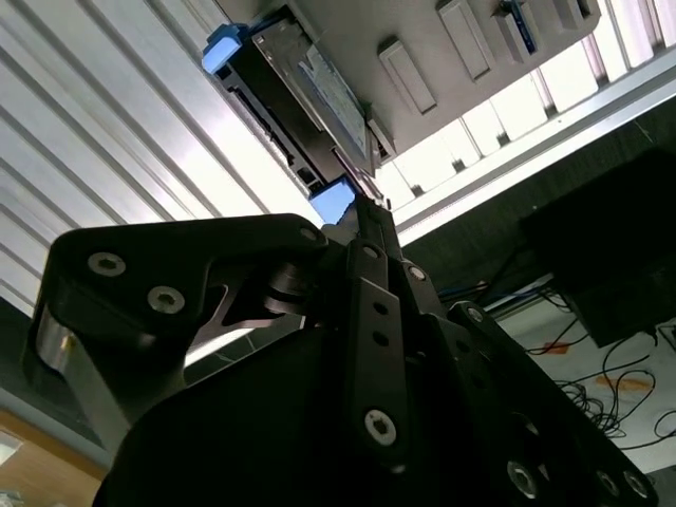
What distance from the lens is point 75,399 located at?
7.6 centimetres

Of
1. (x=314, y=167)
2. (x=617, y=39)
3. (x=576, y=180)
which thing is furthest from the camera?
(x=576, y=180)

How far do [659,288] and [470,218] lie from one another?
49.4 centimetres

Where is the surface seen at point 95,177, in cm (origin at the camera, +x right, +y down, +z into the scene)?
(-20.6, -6.3, 35.5)

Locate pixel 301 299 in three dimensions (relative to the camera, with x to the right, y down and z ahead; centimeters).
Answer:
(-1.0, 1.3, 11.4)

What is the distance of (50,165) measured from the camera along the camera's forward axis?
13.76 inches

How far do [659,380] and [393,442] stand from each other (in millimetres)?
1713

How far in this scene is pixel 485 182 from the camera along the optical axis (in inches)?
13.78

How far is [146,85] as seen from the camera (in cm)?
31.4

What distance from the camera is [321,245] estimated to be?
0.11 metres

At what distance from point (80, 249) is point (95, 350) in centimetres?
1.9

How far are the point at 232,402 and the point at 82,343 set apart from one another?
0.03 m

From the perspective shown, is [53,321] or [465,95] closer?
[53,321]

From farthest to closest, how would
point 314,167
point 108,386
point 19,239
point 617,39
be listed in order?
1. point 19,239
2. point 617,39
3. point 314,167
4. point 108,386

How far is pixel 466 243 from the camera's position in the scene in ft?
4.26

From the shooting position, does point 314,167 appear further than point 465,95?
No

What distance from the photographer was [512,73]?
0.968 feet

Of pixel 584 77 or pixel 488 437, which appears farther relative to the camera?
pixel 584 77

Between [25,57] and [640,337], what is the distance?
1579mm

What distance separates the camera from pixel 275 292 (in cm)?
11.1

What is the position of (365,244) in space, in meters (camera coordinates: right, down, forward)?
(0.008, -0.002, 0.122)

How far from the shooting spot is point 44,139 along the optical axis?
338 mm

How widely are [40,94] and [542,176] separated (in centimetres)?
118.8
